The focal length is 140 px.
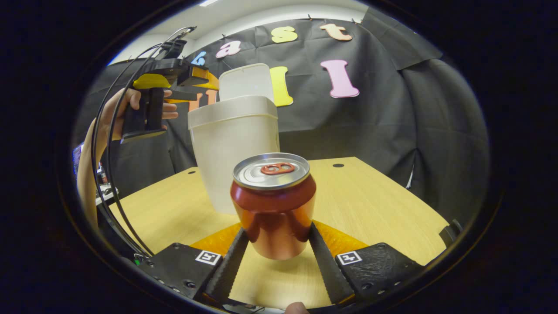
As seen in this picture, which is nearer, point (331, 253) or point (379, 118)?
point (331, 253)

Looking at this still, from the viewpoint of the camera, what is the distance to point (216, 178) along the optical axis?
303 mm

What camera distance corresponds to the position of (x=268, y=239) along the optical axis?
9.7 centimetres

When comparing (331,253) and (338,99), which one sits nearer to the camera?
(331,253)

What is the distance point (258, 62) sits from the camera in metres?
0.674

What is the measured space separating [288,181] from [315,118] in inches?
26.88

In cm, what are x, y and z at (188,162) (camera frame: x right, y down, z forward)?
(-77.0, -0.1, 96.6)

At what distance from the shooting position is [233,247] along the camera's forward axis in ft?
0.275

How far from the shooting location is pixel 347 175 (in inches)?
19.03

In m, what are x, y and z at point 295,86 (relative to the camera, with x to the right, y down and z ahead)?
(0.078, -0.481, 0.663)

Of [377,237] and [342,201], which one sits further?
[342,201]

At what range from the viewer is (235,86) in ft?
1.288

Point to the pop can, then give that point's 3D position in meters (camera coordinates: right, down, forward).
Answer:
(273,204), at (-0.005, 0.029, 0.082)

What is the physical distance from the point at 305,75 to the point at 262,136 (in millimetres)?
635

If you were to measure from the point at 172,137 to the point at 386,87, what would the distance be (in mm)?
1612

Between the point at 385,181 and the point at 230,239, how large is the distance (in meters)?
0.486

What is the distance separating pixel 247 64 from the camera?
692mm

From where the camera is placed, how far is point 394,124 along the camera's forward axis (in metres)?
0.563
